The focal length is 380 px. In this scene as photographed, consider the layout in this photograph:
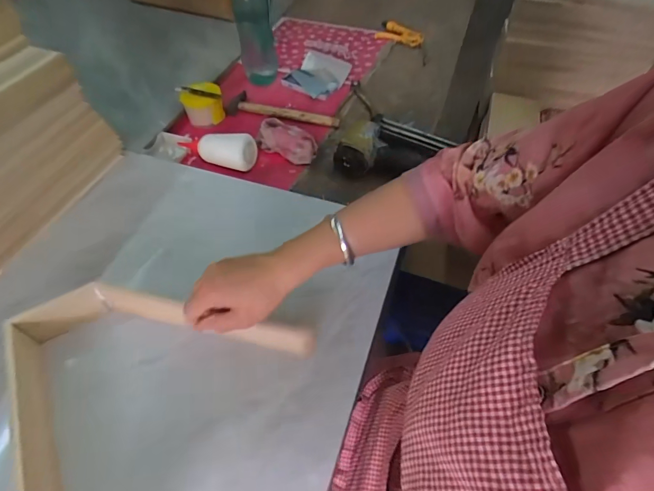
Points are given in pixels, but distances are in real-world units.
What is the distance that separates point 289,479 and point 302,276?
20.6 centimetres

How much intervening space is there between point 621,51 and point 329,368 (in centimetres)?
86.1

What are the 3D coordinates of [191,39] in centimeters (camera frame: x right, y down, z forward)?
(-31.6, -47.9, 88.5)

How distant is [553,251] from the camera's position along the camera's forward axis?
0.832 feet

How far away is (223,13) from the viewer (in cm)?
103.5

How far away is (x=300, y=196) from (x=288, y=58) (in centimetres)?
50.6

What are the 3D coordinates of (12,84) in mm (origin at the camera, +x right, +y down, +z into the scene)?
(-441, -225, 534)

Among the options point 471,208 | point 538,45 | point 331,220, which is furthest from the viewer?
point 538,45

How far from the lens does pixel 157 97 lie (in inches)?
33.30

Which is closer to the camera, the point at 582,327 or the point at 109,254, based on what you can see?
the point at 582,327

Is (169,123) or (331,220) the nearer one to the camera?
(331,220)

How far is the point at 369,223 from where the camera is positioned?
16.28 inches

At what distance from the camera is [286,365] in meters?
0.465

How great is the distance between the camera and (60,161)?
1.992 ft

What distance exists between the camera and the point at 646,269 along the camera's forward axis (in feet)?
0.627

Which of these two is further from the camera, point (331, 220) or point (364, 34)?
point (364, 34)

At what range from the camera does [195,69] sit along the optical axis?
3.292 ft

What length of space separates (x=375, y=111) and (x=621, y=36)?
0.502 metres

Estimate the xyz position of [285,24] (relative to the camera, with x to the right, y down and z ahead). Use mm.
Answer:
(-117, -631, 1085)

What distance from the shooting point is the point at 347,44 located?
1.022 metres

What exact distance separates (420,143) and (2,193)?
26.20 inches

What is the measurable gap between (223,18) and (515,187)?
42.04 inches

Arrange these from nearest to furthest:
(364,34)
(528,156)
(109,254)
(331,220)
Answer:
(528,156) → (331,220) → (109,254) → (364,34)
